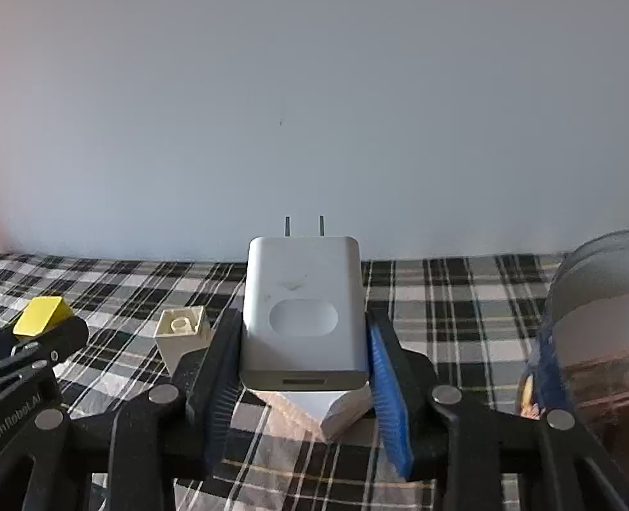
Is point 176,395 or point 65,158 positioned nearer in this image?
point 176,395

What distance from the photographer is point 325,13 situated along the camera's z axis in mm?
278

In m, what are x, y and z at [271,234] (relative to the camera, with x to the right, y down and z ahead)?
(-0.043, -0.020, 0.385)

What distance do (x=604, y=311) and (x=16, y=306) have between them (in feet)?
1.886

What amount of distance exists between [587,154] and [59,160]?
1.894 feet

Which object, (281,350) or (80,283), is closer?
(281,350)

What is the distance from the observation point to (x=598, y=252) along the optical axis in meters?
0.225

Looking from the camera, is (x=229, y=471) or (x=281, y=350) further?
(x=229, y=471)

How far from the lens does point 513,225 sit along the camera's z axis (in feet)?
1.099

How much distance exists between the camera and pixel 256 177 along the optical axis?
360 mm

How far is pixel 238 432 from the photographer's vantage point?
8.48 inches

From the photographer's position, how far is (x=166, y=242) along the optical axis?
414mm

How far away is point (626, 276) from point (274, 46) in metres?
0.350

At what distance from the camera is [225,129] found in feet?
1.128

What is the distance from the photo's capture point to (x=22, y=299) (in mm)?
367

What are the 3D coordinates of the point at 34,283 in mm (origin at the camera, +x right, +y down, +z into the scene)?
(-347, 43, 398)

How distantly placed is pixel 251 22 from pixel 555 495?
1.166 feet

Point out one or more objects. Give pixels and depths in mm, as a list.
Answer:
- white charger [302, 312]: 111 mm
